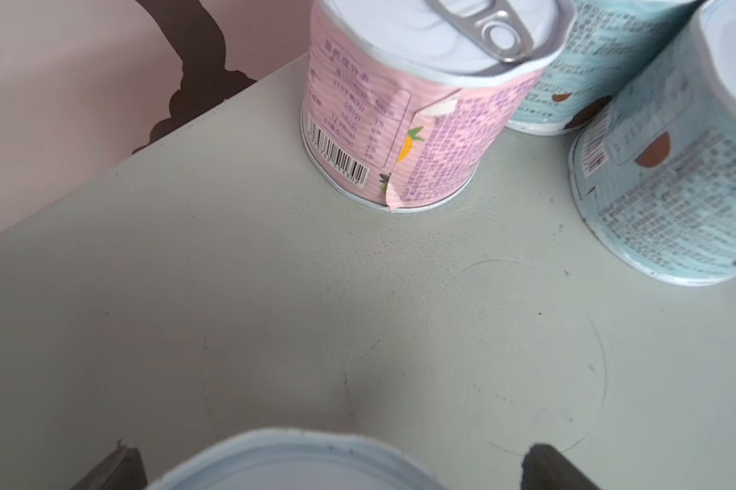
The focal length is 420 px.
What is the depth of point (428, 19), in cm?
10.9
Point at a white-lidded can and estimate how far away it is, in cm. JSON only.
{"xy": [442, 12], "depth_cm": 10.9}
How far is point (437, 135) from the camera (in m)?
0.117
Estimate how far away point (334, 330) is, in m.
0.135
